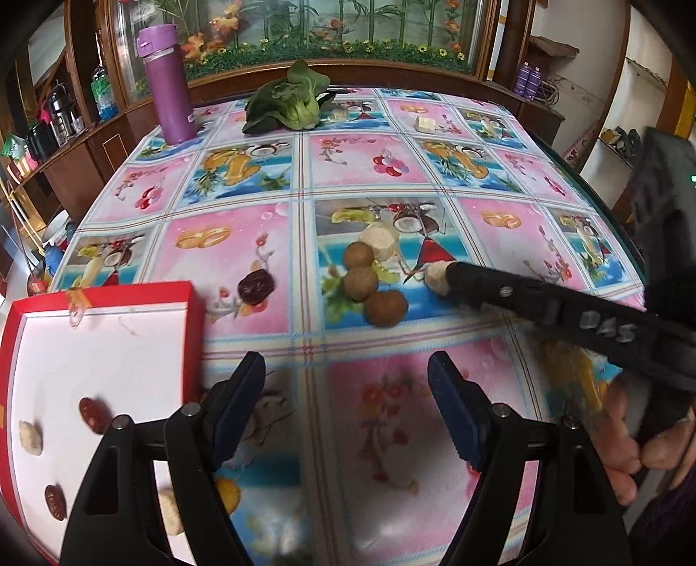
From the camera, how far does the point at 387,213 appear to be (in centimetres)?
22.8

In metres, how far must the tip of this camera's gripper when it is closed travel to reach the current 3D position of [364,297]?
0.047

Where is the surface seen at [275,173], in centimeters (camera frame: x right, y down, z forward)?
(-7.4, -12.0, 26.0)

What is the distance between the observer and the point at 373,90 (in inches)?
16.58

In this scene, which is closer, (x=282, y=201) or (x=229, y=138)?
(x=282, y=201)

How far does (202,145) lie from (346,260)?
312 mm

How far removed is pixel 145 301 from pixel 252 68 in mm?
1164

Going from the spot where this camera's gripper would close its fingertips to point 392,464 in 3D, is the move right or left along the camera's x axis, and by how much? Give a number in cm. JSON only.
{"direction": "right", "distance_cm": 2.5}

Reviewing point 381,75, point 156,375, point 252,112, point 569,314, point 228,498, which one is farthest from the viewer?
point 381,75

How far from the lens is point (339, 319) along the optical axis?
0.169 m

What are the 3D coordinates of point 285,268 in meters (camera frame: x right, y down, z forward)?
(-0.044, -0.013, 0.191)

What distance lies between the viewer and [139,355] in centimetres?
13.9

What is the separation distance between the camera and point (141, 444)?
5.5 cm

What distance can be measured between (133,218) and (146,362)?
186 millimetres

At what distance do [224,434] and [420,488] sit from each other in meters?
0.110

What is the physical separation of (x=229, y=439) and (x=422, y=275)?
0.539ft

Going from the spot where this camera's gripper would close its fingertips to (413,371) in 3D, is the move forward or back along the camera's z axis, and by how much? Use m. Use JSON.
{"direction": "forward", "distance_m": 0.020}

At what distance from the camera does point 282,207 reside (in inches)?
8.93

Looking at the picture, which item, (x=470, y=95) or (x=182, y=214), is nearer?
(x=182, y=214)

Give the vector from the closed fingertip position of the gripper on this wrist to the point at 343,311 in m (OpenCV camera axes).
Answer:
(-0.001, -0.019, 0.042)

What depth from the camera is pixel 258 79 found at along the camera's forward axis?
83.4cm

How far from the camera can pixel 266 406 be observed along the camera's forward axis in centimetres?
13.6

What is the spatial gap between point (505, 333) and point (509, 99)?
146.9 centimetres

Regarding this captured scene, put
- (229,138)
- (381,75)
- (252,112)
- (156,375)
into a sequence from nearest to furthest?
(156,375) < (252,112) < (229,138) < (381,75)

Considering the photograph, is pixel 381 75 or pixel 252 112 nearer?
pixel 252 112

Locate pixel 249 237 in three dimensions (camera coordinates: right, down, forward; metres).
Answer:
(-0.078, -0.041, 0.207)

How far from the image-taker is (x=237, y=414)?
7.9 centimetres
